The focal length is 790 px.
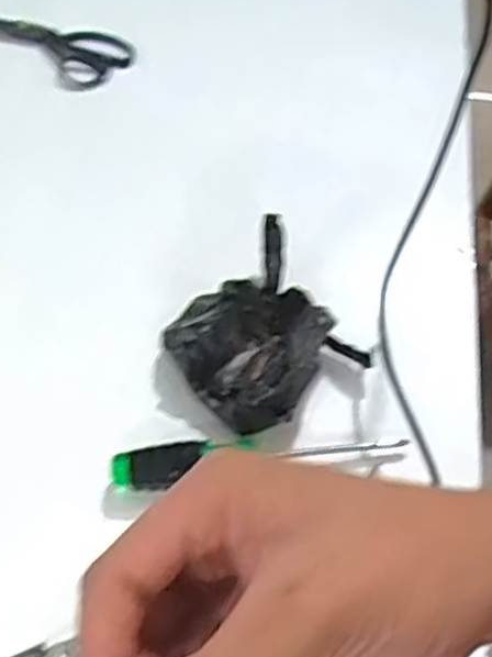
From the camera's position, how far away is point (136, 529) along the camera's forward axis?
0.844ft

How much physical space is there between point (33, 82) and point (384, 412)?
20.49 inches

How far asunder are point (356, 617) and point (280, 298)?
45.5 centimetres

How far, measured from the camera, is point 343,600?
0.222 metres

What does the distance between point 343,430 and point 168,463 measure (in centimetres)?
14.9

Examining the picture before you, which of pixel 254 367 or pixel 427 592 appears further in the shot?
pixel 254 367

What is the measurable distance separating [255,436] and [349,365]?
3.81 inches

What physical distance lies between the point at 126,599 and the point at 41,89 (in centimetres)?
71.5

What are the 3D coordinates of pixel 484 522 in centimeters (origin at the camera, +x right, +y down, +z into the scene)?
(7.8, 6.3, 26.0)

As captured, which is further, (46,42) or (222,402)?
(46,42)

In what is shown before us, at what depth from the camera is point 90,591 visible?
9.76 inches

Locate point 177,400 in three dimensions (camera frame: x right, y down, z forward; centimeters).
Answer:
(-5.4, 5.7, 63.8)

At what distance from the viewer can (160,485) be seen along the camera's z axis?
593mm

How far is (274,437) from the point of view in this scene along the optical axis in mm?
611

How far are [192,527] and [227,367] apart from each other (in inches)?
15.52

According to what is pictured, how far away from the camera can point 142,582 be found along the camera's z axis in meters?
0.250

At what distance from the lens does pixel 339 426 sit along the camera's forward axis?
0.653m

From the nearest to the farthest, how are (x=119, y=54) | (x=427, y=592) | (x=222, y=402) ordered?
(x=427, y=592), (x=222, y=402), (x=119, y=54)

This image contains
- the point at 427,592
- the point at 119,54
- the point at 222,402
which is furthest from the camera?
the point at 119,54

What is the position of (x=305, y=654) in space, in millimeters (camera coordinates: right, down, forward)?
(16, 87, 218)

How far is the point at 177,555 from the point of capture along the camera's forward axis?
254 mm

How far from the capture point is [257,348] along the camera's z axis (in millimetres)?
647

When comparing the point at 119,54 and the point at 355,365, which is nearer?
the point at 355,365
